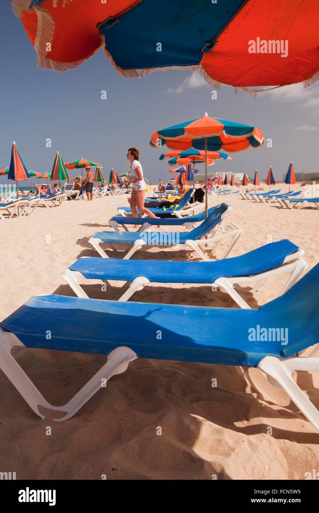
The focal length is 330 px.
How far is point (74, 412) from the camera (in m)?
2.002
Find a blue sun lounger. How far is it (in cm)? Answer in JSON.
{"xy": [195, 269], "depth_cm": 305.9}
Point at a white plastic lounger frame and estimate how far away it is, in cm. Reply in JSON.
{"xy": [221, 282], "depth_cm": 277.1}
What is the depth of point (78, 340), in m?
1.983
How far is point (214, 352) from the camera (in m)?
1.909
